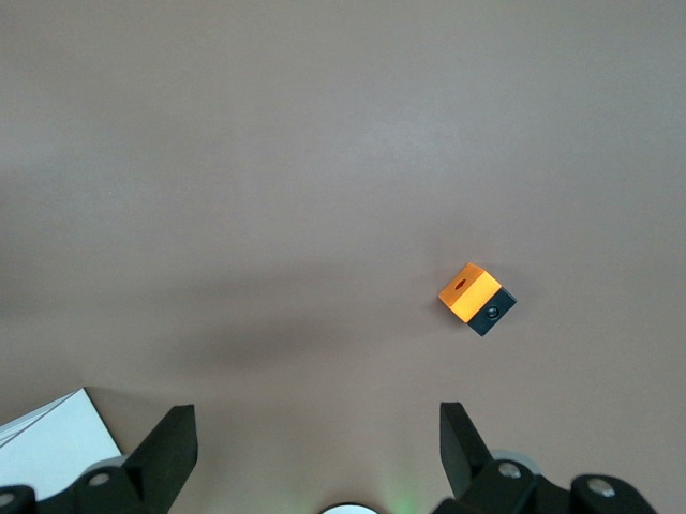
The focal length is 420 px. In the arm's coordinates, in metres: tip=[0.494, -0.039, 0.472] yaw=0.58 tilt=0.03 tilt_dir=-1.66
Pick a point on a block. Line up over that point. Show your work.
Block: at (475, 297)
Where the gripper would land: (341, 254)
Error right in the picture ~ 0.183 m
Error up in the picture ~ -0.051 m
Picture right, in the arm's axes = (cos(yaw), sin(yaw)) = (cos(0.58), sin(0.58)) = (0.836, 0.548)
Picture up, in the arm's axes = (-sin(yaw), cos(yaw)) = (-0.548, 0.836)
Move = error right * picture right + error up * picture up = 0.183 * (0.836, 0.548) + (-0.051) * (-0.548, 0.836) = (0.181, 0.058) m
New position = tip + move = (0.494, -0.039) + (0.181, 0.058) = (0.675, 0.019) m
Length of the move = sqrt(0.181**2 + 0.058**2) = 0.190 m
Lined up before the move (within 0.02 m)? 0.190 >= 0.02, so no
